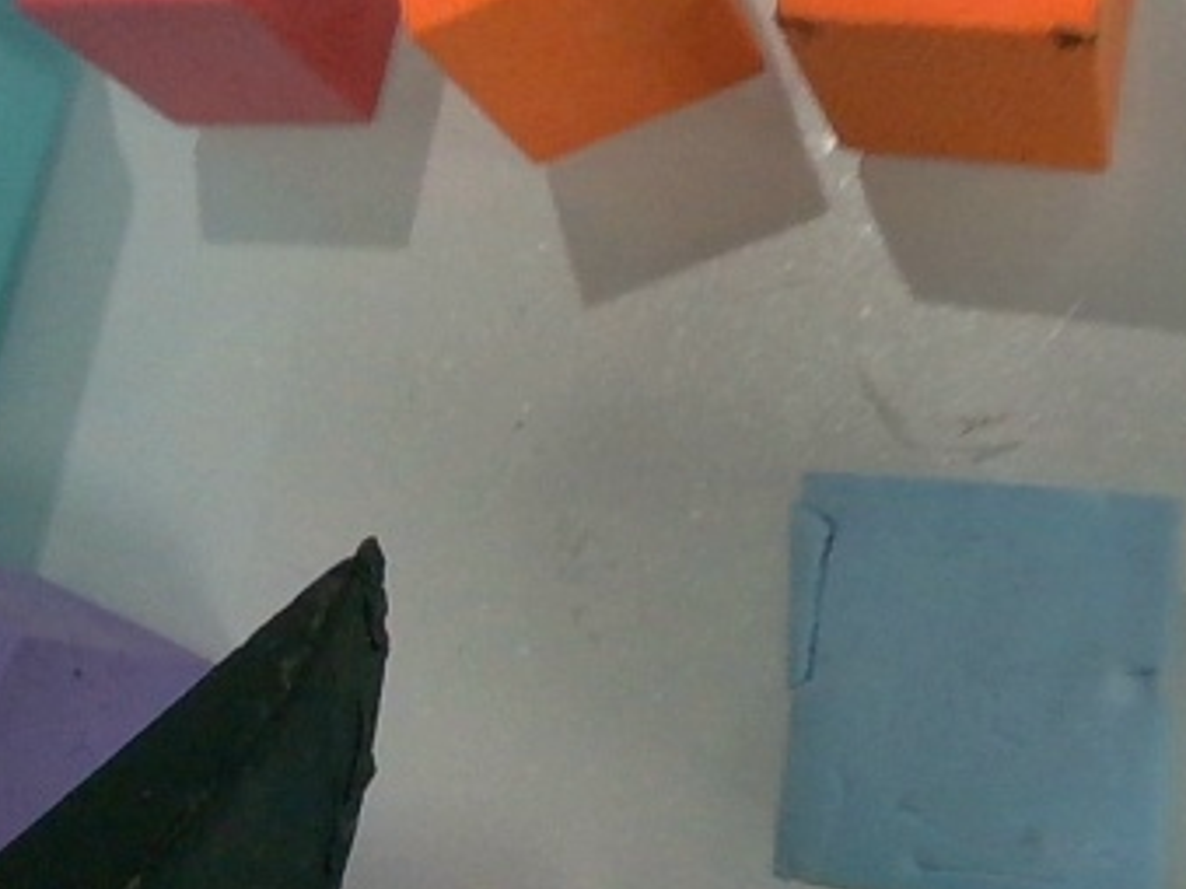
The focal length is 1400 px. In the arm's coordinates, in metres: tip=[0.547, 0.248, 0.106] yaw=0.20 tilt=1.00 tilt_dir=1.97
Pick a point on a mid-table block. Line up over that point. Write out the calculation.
Mid-table block: at (984, 698)
Where the gripper would land: (1064, 748)
Gap right in the image ≈ -0.011 m
Gap up in the image ≈ 0.007 m
Image right, in the arm's axes = (cos(yaw), sin(yaw)) = (cos(0.20), sin(0.20)) = (0.980, 0.199)
Image up, in the arm's axes = (-sin(yaw), cos(yaw)) = (-0.199, 0.980)
Move = gap right * image right + gap up * image up = -0.011 * (0.980, 0.199) + 0.007 * (-0.199, 0.980) = (-0.012, 0.005) m
New position = tip + move = (0.547, 0.248) + (-0.012, 0.005) = (0.535, 0.253) m
Length of the move = sqrt((-0.012)^2 + 0.005^2) = 0.013 m
Lined up before moving (within 0.02 m)? 0.013 < 0.02, so yes
